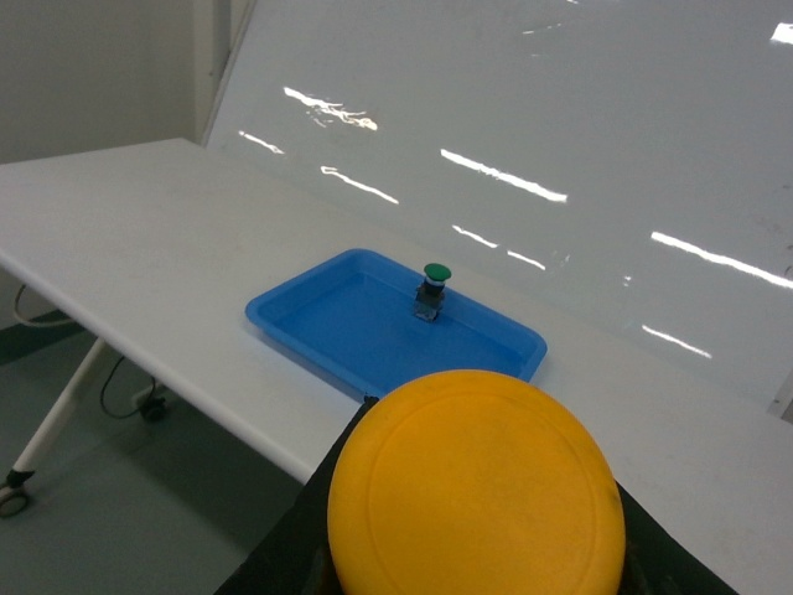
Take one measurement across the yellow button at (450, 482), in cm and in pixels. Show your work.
Real size ≈ 4.0 cm
Opposite edges: (332, 482), (613, 482)
Apparent size = 613 - 332 = 281 px
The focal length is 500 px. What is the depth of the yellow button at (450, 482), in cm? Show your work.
Distance = focal length * real size / apparent size = 500 * 4.0 / 281 = 7.1 cm
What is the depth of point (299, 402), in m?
0.52
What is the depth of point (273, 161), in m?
1.00
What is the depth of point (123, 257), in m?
0.68
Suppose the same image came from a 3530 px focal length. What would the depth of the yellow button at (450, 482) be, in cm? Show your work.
Distance = focal length * real size / apparent size = 3530 * 4.0 / 281 = 50.2 cm
